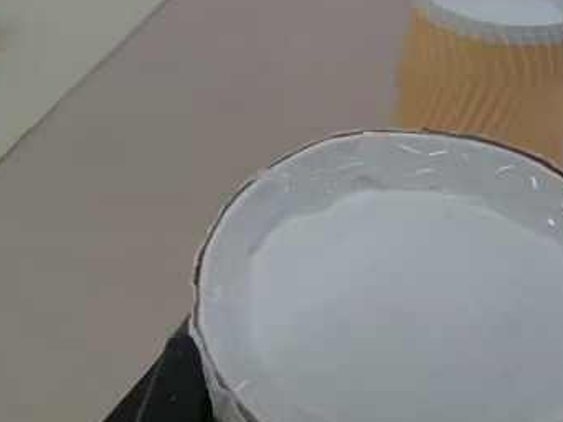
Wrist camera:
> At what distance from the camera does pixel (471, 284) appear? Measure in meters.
0.070 meters
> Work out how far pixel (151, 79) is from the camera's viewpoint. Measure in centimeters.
33.8 centimeters
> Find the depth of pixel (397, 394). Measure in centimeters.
6.1 centimeters
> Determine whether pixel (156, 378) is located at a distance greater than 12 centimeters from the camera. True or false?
false
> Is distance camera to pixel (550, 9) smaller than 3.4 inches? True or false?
false
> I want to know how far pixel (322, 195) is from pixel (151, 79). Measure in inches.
10.8 inches
